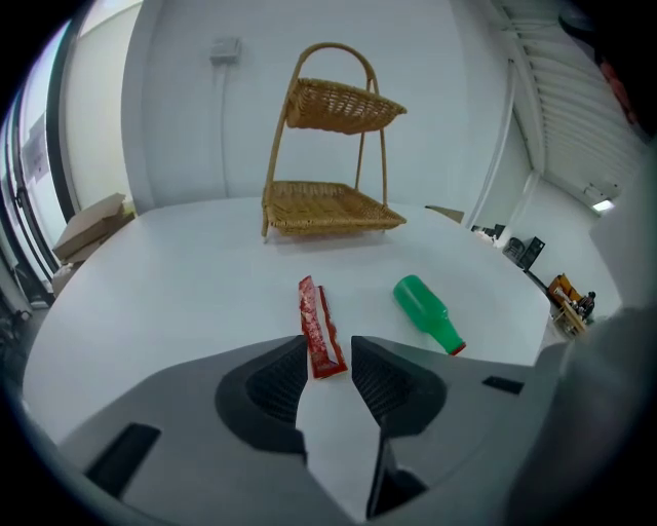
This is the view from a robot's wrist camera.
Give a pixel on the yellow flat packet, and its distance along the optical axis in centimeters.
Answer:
not in the image
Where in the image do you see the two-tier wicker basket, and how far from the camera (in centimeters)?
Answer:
column 335, row 211, 32.9 cm
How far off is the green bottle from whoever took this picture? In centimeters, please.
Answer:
13.2
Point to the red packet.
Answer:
column 319, row 326
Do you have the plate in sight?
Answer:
no
